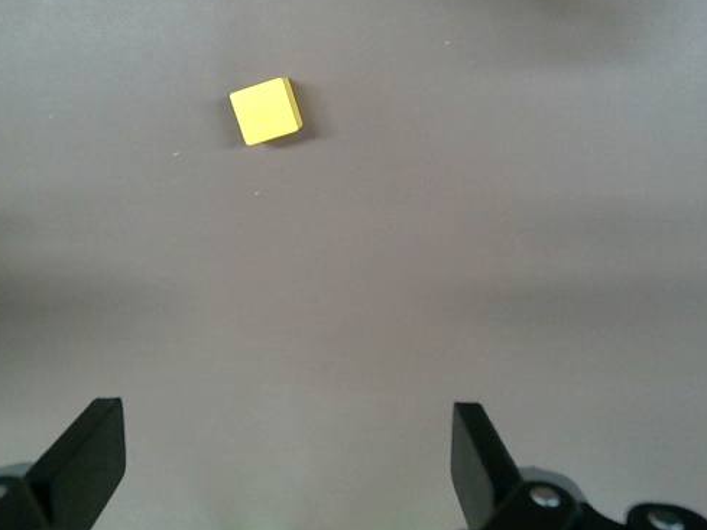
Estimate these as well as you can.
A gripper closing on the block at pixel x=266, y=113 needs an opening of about 2.1 in.
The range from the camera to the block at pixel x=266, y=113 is 19.6 in.
